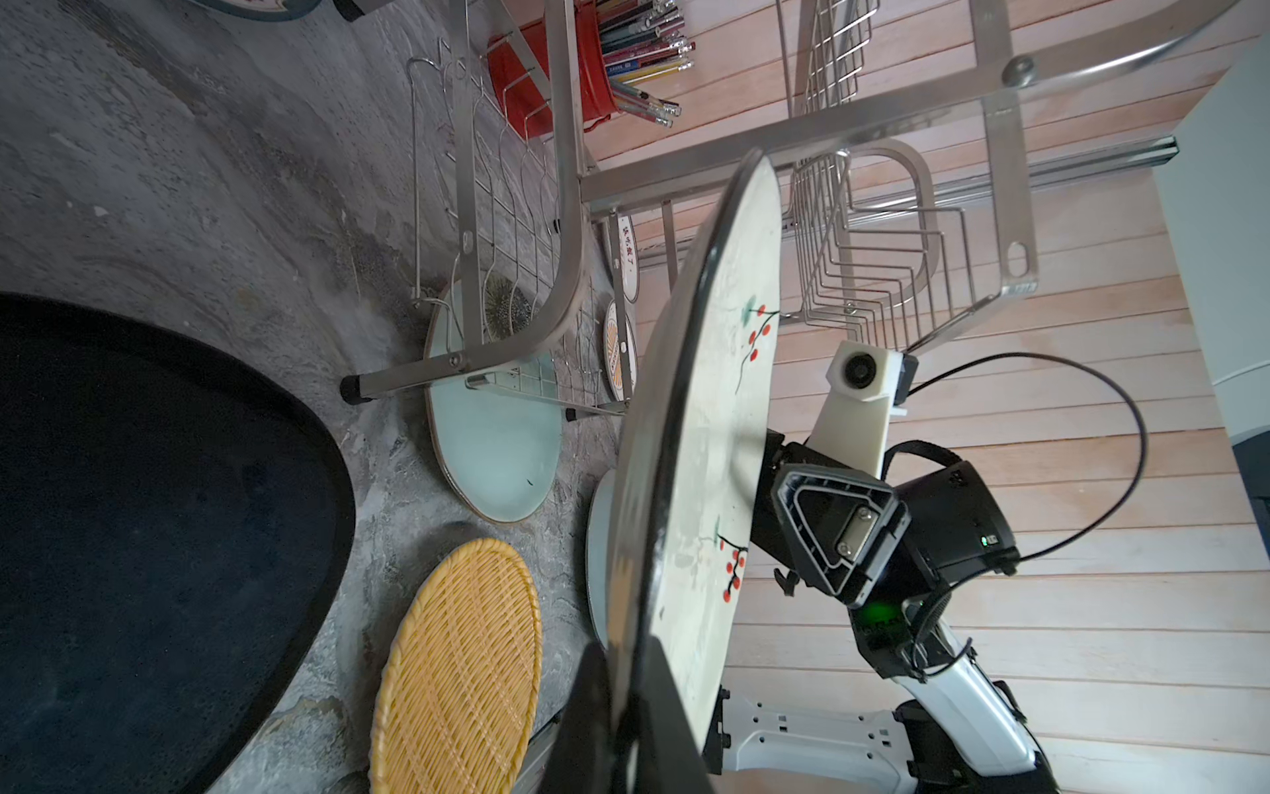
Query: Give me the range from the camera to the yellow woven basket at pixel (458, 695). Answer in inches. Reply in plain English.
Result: The yellow woven basket at pixel (458, 695) appears at a camera distance of 11.9 inches.
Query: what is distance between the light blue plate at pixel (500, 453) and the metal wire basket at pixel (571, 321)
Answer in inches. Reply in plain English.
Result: The distance from the light blue plate at pixel (500, 453) to the metal wire basket at pixel (571, 321) is 7.7 inches.
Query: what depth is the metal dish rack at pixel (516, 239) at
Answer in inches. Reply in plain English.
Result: Relative to the camera, the metal dish rack at pixel (516, 239) sits at a depth of 18.0 inches.
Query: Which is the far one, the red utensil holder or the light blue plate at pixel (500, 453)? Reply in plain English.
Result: Out of the red utensil holder and the light blue plate at pixel (500, 453), the one further from the camera is the red utensil holder.
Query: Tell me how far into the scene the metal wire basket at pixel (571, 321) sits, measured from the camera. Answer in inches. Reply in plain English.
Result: The camera is separated from the metal wire basket at pixel (571, 321) by 8.6 inches.
